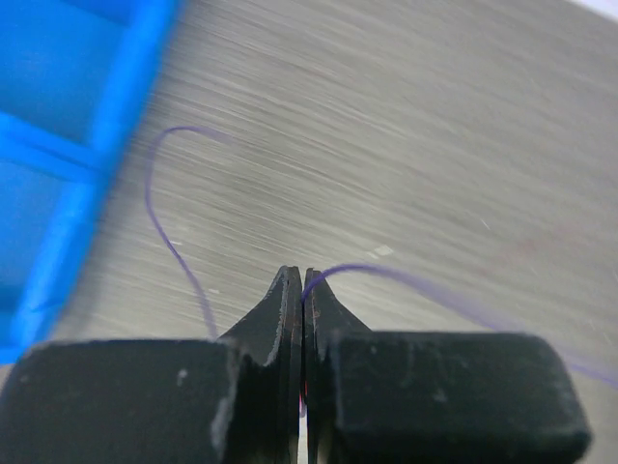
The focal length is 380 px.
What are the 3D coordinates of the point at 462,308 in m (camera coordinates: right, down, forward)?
(0.148, 0.073, 0.369)

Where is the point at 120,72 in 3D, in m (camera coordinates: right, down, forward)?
(-0.148, -0.125, 0.293)

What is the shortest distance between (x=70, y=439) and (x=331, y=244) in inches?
13.06

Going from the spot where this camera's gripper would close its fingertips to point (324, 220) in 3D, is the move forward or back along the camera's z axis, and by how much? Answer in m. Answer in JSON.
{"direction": "forward", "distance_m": 0.210}

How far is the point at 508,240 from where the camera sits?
378 millimetres

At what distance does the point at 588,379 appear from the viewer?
379 millimetres

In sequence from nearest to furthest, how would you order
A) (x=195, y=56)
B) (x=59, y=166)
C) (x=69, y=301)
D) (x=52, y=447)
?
(x=52, y=447), (x=59, y=166), (x=69, y=301), (x=195, y=56)

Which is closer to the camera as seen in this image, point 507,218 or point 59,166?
point 59,166

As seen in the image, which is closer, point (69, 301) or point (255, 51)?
point (69, 301)

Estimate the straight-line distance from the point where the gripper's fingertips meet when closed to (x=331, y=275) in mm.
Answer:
210

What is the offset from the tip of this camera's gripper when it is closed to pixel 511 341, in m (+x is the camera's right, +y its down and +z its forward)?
(0.022, -0.008, -0.115)

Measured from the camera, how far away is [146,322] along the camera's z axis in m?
0.336

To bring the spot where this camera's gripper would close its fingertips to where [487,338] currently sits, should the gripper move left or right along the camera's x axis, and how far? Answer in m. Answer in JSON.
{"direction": "right", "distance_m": 0.020}

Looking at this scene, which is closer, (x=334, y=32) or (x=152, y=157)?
(x=152, y=157)

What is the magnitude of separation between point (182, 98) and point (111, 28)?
89 mm

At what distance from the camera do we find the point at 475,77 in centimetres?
38.4

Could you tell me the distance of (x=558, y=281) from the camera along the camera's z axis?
15.02 inches

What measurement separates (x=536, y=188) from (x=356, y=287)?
213mm

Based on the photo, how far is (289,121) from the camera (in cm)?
36.1

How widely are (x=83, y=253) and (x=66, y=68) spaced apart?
0.171m

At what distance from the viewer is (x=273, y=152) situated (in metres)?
0.357

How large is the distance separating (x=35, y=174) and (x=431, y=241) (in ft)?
1.205

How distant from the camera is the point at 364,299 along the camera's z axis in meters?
0.359

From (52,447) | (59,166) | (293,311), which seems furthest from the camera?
(59,166)

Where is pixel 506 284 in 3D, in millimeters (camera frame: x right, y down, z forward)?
(196, 50, 375)

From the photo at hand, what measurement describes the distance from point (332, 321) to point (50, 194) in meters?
0.339

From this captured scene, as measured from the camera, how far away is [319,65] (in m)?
0.367
